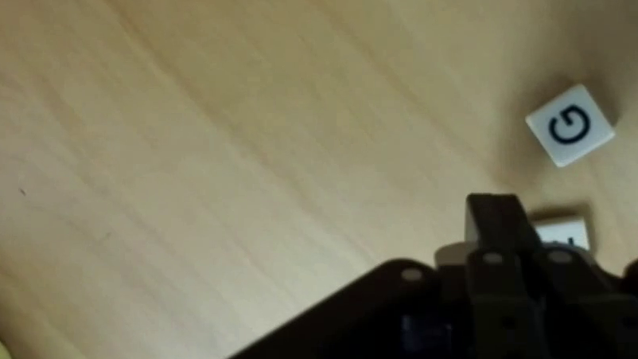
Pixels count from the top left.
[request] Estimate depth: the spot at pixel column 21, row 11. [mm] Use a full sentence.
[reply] From the lens, the spot at pixel column 21, row 11 is about 206 millimeters away.
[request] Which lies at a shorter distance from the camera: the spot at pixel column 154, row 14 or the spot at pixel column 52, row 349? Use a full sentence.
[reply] From the camera's viewpoint, the closer of the spot at pixel column 154, row 14 and the spot at pixel column 52, row 349 is the spot at pixel column 154, row 14.
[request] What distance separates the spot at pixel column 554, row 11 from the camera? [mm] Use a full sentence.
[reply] From where the picture was taken, the spot at pixel column 554, row 11 is about 154 millimeters away.
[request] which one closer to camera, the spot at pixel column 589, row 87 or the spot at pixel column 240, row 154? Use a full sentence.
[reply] In the depth comparison of the spot at pixel column 589, row 87 and the spot at pixel column 240, row 154, the closer one is the spot at pixel column 589, row 87.
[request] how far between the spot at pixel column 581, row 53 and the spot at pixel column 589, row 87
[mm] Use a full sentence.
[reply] The distance of the spot at pixel column 581, row 53 from the spot at pixel column 589, row 87 is about 10 millimeters.
